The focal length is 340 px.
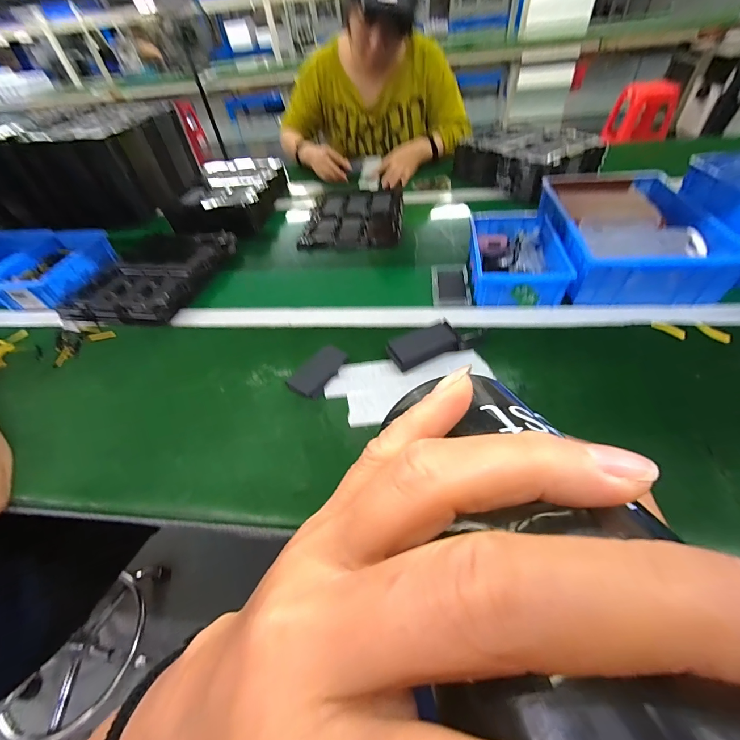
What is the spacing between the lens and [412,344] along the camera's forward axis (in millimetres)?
458

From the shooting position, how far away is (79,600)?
59.5cm

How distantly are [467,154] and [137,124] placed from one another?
85.1 cm

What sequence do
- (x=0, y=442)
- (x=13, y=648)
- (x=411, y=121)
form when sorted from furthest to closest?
(x=411, y=121) → (x=13, y=648) → (x=0, y=442)

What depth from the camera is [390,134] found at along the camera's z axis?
102.9cm

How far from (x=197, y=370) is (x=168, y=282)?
0.26m

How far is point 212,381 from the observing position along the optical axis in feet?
1.56

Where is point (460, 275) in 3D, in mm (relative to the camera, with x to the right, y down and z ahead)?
(159, -166, 590)

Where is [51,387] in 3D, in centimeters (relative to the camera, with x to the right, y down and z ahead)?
(-46.7, 2.5, 49.1)

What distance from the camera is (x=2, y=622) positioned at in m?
0.47

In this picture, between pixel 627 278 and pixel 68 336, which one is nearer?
pixel 627 278

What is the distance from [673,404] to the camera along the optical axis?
43.7cm

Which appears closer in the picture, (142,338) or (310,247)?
(142,338)

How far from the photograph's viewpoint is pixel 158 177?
2.999ft

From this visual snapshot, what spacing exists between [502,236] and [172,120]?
97.4cm

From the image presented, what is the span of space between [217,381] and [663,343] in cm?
62.9

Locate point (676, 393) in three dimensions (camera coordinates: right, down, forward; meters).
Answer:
(0.400, 0.031, 0.438)

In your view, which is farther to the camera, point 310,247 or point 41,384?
point 310,247

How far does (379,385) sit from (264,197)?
61.4 centimetres

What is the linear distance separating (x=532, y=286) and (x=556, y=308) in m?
0.07

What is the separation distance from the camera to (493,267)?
1.868 ft

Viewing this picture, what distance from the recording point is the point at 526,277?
19.22 inches

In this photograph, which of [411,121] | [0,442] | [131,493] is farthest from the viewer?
[411,121]
